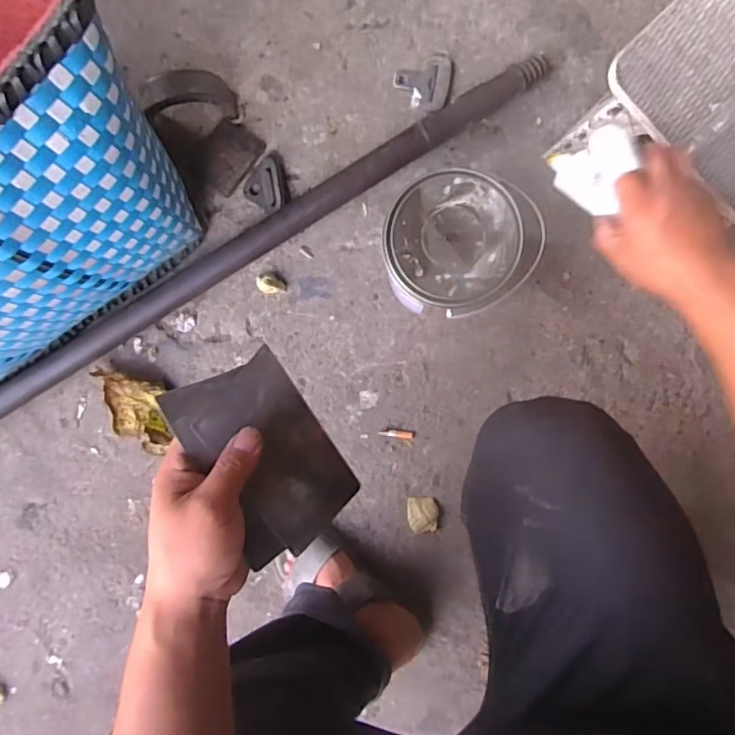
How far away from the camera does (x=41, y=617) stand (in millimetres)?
823

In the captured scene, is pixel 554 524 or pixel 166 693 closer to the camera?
pixel 166 693

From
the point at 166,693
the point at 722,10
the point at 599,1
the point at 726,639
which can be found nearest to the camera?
the point at 166,693

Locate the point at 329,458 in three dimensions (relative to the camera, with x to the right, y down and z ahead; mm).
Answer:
(-29, 68, 400)

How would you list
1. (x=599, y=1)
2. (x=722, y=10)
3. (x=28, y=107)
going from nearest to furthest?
(x=28, y=107) → (x=722, y=10) → (x=599, y=1)

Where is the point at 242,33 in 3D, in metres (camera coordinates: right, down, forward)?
(-0.182, -0.485, 0.780)

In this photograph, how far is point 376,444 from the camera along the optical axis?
77.1 cm

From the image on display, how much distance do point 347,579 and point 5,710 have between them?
59.9 centimetres

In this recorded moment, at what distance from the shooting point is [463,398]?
767mm

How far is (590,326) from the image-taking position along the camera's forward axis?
75.6 centimetres

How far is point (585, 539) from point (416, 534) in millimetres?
361

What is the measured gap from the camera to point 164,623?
313mm

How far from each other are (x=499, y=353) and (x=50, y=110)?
579 mm

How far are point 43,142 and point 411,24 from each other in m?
0.524

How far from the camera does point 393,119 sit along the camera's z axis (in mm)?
766

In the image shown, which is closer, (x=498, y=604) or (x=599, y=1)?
(x=498, y=604)

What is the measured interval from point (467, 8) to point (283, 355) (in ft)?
1.799

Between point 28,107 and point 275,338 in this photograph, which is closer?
point 28,107

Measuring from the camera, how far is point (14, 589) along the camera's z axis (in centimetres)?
82.2

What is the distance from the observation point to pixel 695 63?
514 millimetres

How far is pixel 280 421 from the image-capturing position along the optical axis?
376mm

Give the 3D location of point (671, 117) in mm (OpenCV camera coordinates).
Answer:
(292, -241, 518)

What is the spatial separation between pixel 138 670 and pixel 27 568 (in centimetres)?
65.1
